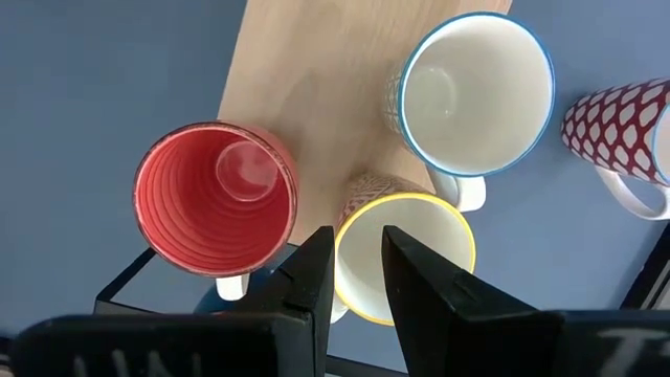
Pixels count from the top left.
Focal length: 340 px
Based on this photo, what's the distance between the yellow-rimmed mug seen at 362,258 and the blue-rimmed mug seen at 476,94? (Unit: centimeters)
Roughly 13.1 cm.
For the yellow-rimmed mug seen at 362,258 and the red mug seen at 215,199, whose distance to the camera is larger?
The red mug.
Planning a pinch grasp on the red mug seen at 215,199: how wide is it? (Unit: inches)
Roughly 3.4 in.
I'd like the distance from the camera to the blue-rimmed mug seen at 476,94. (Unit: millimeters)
Roughly 222 mm.
